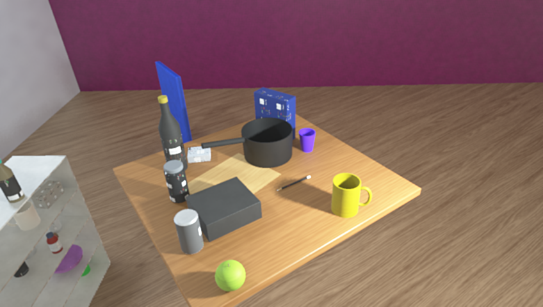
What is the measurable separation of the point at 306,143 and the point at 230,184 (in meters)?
0.390

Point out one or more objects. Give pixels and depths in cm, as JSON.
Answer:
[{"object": "box", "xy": [198, 155], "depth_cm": 146.1}, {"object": "pot", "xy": [262, 133], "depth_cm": 155.2}, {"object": "can", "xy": [189, 231], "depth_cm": 102.3}]

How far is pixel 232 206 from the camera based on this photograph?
114.0 centimetres

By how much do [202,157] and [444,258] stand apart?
60.92 inches

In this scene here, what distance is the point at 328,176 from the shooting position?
1.361 meters

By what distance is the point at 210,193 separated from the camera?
1.196 metres

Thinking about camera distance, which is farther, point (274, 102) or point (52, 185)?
point (52, 185)

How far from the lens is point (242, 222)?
3.771ft

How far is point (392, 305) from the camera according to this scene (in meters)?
1.897

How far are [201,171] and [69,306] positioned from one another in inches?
47.95

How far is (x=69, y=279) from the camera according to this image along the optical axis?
6.135ft

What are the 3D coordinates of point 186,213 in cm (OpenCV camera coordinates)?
(-23.8, 17.0, 104.1)

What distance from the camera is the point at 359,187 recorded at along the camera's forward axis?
113.0 centimetres

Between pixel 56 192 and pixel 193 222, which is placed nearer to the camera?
pixel 193 222

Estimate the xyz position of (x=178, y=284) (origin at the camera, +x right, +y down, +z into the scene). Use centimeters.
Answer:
(-25.0, 35.1, 99.3)

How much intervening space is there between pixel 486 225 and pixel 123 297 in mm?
2198

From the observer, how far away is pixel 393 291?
6.447ft

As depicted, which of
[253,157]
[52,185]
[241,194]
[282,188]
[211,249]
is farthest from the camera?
[52,185]
